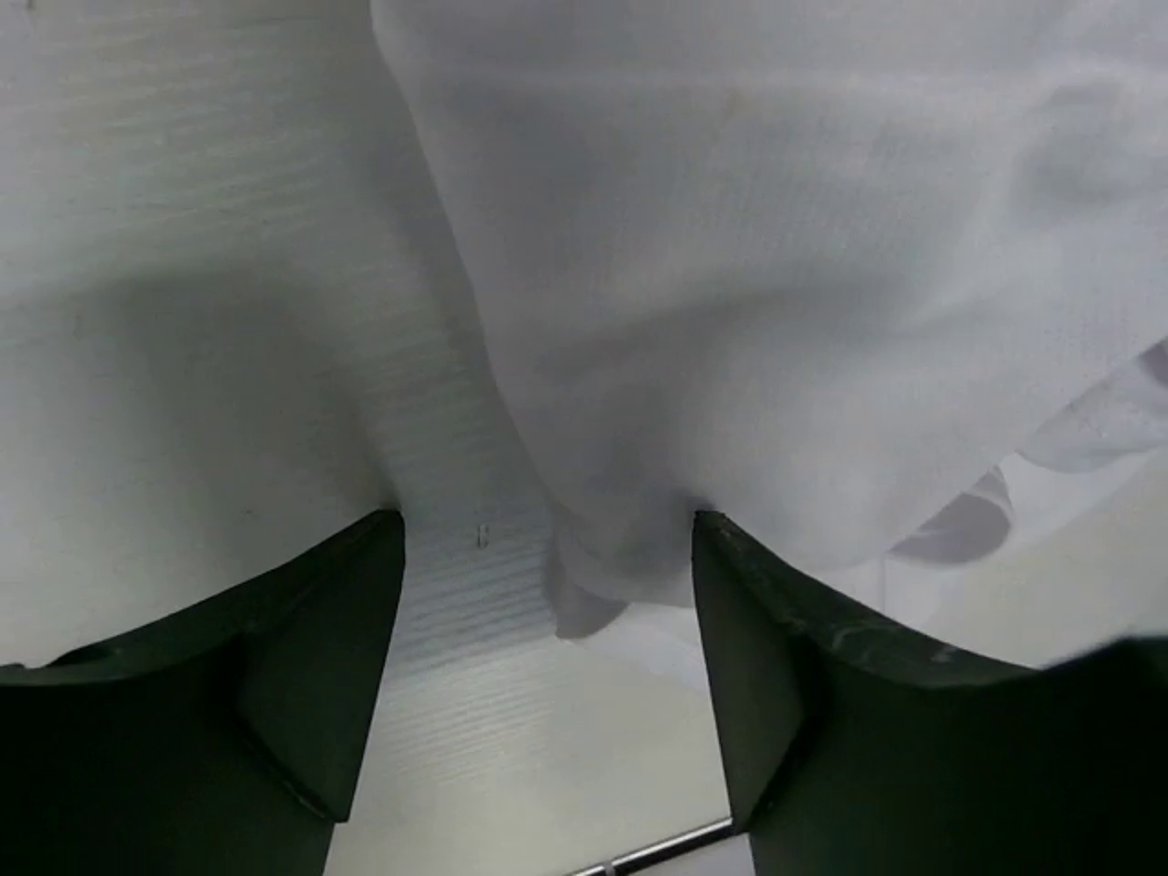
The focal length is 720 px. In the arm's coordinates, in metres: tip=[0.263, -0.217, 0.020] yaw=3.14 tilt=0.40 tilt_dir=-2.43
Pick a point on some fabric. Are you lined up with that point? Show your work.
Fabric: pixel (723, 245)
Spot straight below the gripper: (533, 499)
Gap right in the picture ~ 0.029 m
Gap up in the picture ~ 0.060 m
Picture right, in the arm's axes = (cos(yaw), sin(yaw)) = (cos(3.14), sin(3.14)) = (-1.000, 0.002)
Picture up, in the arm's axes = (-sin(yaw), cos(yaw)) = (-0.002, -1.000)
Move = gap right * picture right + gap up * picture up = 0.029 * (-1.000, 0.002) + 0.060 * (-0.002, -1.000) = (-0.029, -0.060) m
Goal = tip + move = (0.263, -0.217) + (-0.029, -0.060) = (0.234, -0.277) m
Distance to move = sqrt((-0.029)**2 + (-0.060)**2) = 0.067 m
Lined up (within 0.02 m)? 0.067 >= 0.02, so no
